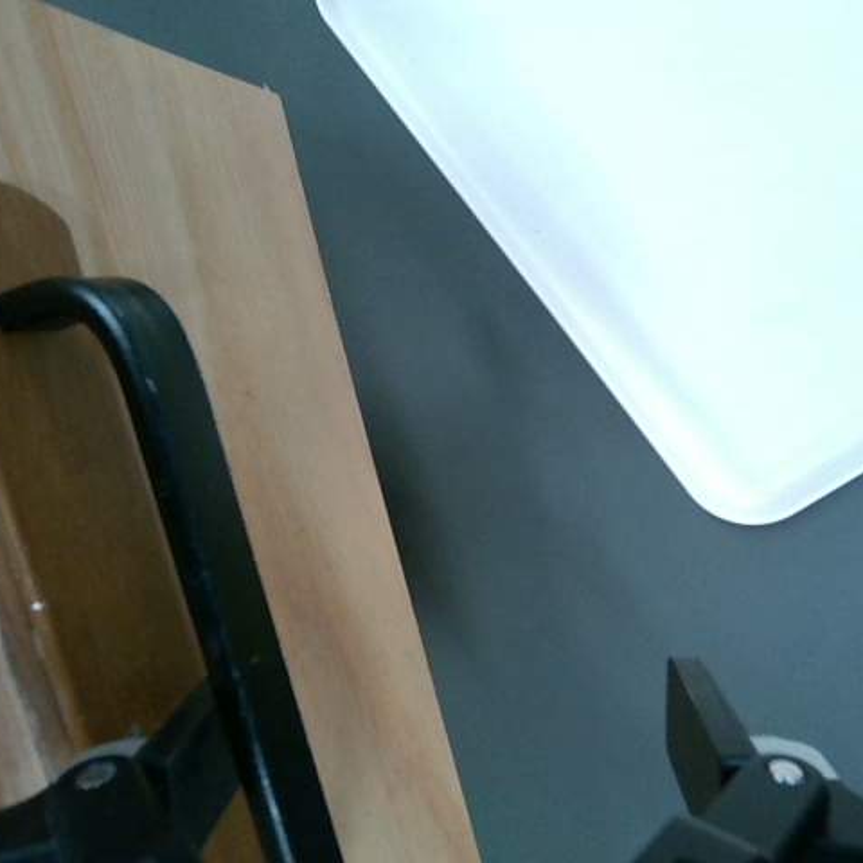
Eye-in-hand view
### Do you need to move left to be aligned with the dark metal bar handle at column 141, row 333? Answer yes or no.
Yes.

